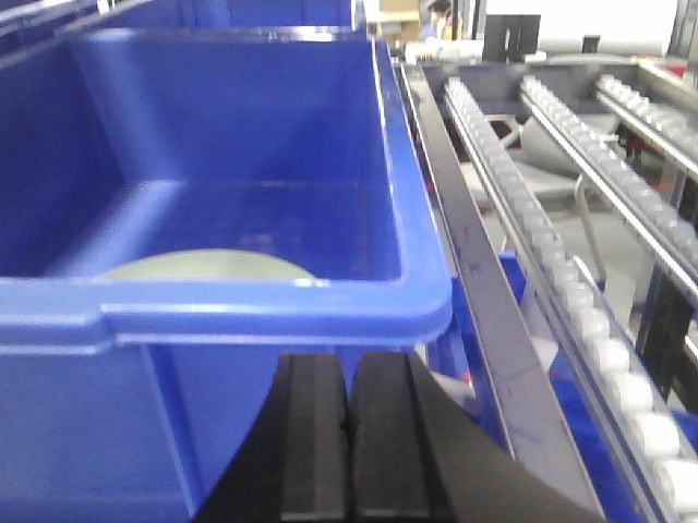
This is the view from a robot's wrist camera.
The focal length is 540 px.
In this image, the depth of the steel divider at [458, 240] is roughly forty-nine centimetres.
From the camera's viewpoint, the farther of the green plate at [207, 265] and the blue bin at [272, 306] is the green plate.
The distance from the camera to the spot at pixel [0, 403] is twenty-one centimetres.
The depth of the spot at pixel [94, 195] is sixty-one centimetres.
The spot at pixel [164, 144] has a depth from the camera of sixty-three centimetres.
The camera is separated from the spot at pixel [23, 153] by fifty centimetres.
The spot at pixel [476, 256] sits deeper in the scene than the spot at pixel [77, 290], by twenty-eight centimetres.
